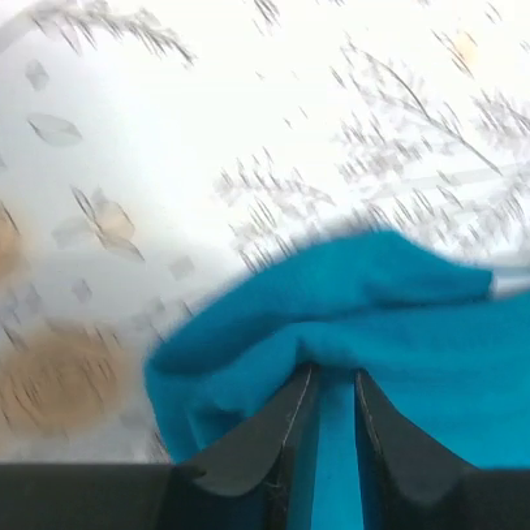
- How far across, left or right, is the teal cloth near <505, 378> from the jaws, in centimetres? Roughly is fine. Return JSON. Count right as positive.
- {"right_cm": 6}
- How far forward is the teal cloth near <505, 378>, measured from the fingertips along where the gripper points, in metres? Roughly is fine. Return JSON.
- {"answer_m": 0.02}
